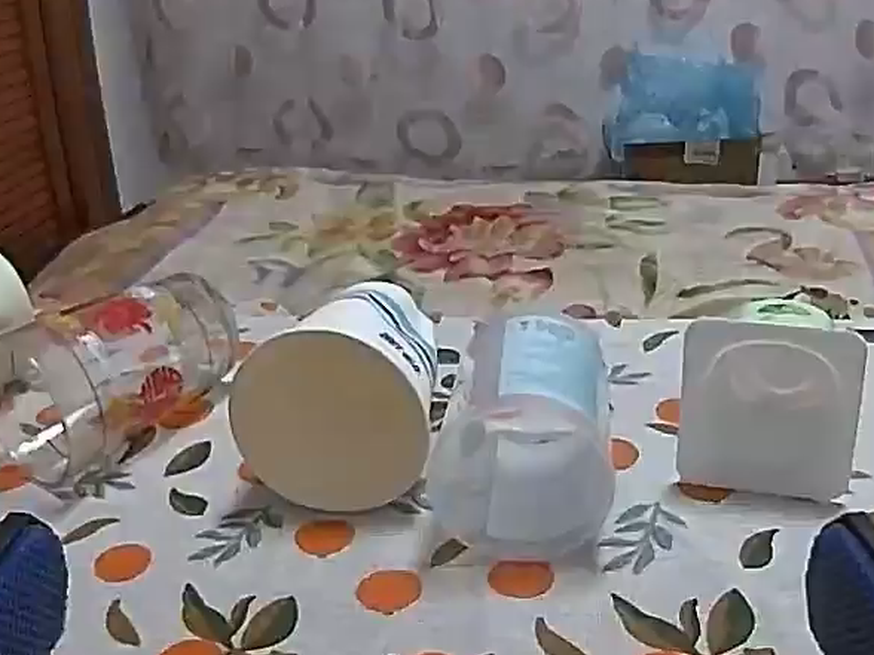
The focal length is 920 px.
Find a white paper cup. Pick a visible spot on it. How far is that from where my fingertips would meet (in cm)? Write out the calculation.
Where the fingertips would meet: pixel (443, 524), depth ≈ 12.9 cm
White paper cup: pixel (330, 412), depth ≈ 31.0 cm
Ahead = object depth − fingertip depth = 31.0 − 12.9 = 18.1 cm
Right of the fingertips ≈ -3.7 cm
Down from the fingertips ≈ 1.1 cm
Distance = √(ahead² + right² + down²) = √(18.1² + (-3.7)² + 1.1²) = 18.5 cm
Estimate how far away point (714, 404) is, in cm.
30.5
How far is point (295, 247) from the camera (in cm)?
135.3
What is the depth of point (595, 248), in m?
1.290
